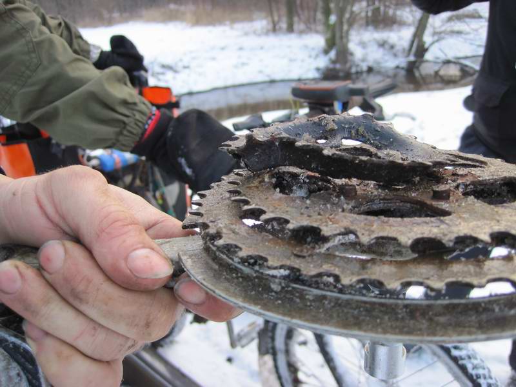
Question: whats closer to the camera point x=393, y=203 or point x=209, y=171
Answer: point x=393, y=203

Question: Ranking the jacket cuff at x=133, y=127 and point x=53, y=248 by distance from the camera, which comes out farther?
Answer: the jacket cuff at x=133, y=127

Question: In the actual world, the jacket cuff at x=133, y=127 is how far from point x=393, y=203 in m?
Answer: 0.480 meters

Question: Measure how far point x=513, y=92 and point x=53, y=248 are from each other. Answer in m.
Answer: 0.798 meters

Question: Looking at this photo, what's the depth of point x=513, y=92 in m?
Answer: 1.115 meters

